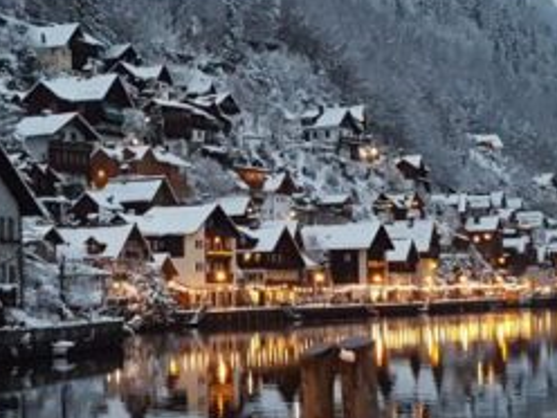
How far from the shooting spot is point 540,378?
217 ft

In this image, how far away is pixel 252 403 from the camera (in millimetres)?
53149

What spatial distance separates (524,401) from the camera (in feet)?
182

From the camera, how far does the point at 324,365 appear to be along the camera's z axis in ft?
52.8

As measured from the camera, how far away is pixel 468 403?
54.2 metres

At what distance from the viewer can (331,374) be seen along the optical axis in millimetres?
16036

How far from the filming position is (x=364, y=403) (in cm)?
1604
